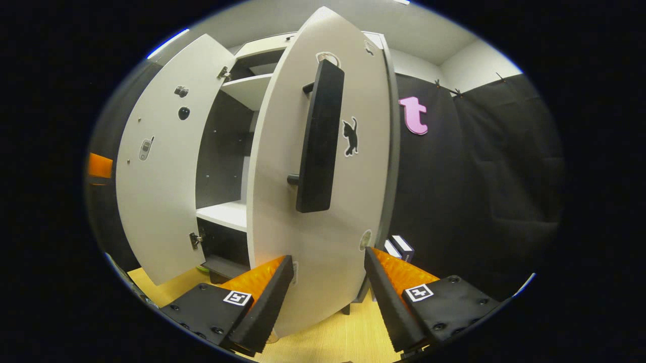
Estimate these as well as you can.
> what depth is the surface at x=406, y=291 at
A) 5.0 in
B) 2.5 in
B) 2.5 in
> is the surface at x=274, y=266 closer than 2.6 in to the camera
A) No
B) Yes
A) No
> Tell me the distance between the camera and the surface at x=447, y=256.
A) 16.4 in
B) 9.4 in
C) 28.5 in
C) 28.5 in
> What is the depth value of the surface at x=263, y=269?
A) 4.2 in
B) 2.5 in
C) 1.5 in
A) 4.2 in
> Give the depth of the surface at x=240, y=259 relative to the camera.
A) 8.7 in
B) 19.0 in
B) 19.0 in
